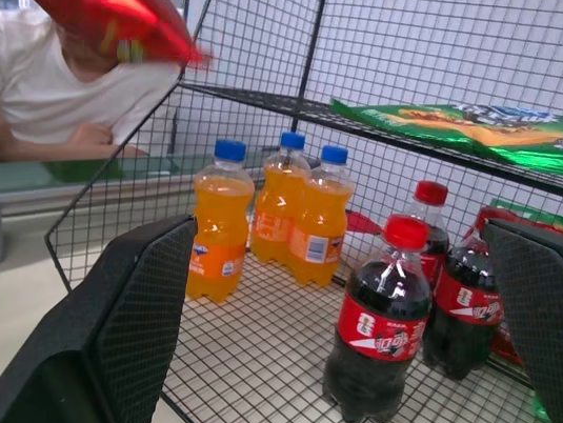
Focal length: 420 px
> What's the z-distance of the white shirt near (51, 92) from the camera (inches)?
34.7 inches
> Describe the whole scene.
A black wire rack holds bottles of orange drink with blue caps and bottles of dark cola with red caps and red labels. A shiny green package lies on the shelf above, and a blurry red object hangs into the top left. Behind the rack, a person in a white top is partly visible, and dark gripper jaws frame the lower corners.
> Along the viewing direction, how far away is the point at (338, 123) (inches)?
11.2 inches
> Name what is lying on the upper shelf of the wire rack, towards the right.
A shiny green package
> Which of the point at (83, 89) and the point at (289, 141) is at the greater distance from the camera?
The point at (83, 89)
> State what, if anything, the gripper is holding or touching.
The gripper's jaws are open and do not appear to be holding anything.
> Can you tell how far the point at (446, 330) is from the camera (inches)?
14.0 inches
